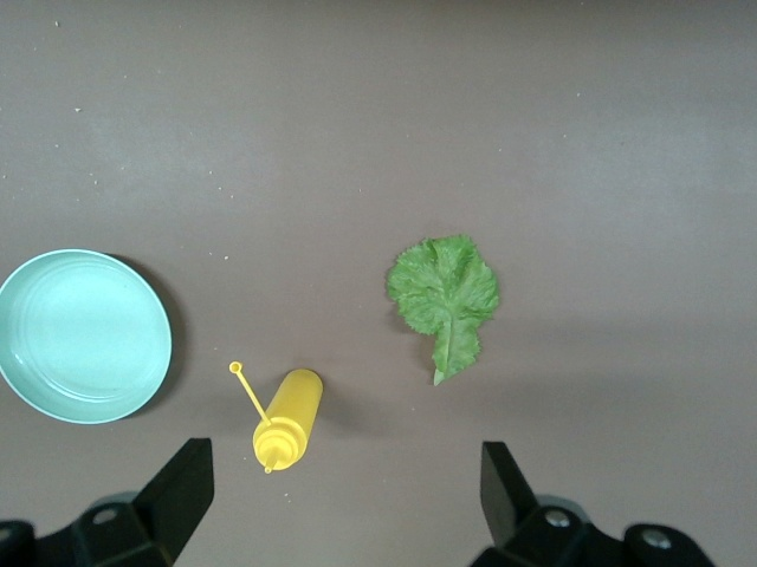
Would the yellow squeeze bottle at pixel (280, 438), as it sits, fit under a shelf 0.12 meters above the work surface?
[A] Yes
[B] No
[B] No
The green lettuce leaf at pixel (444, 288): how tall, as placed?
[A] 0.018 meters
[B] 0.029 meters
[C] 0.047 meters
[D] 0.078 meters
[A] 0.018 meters
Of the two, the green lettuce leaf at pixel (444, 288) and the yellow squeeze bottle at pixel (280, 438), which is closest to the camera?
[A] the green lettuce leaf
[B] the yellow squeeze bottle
[B] the yellow squeeze bottle
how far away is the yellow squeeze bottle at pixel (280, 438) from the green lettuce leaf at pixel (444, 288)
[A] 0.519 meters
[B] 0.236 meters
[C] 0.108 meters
[B] 0.236 meters
